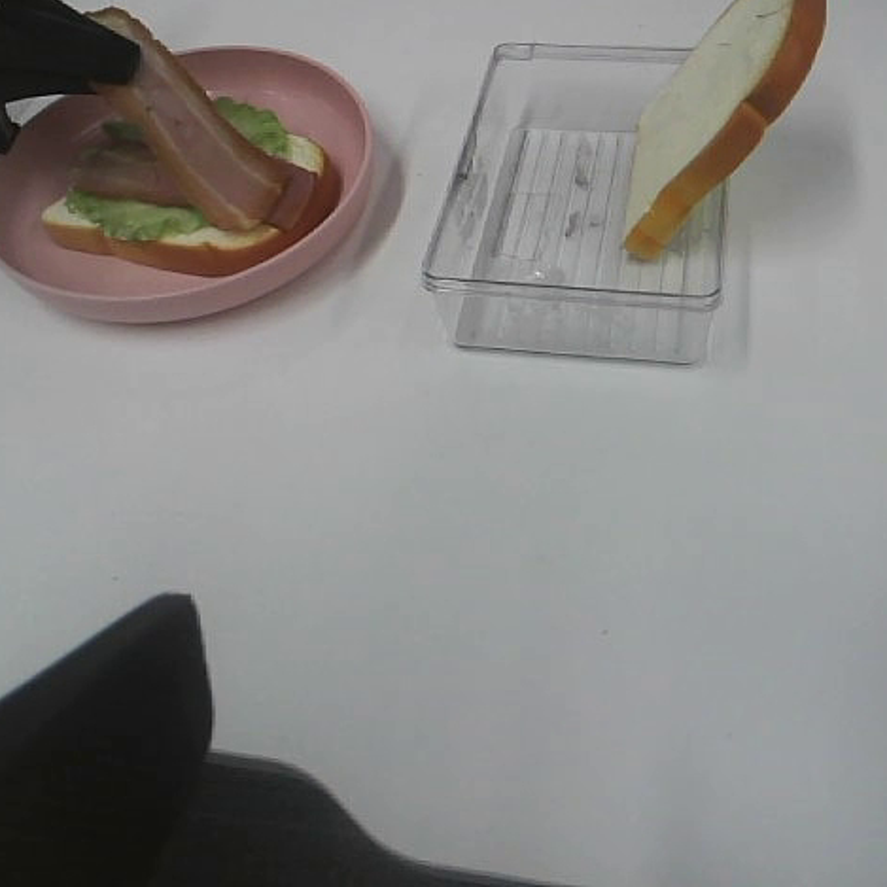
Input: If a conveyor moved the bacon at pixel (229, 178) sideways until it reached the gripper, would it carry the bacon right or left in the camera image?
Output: right
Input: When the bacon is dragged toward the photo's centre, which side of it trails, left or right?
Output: left
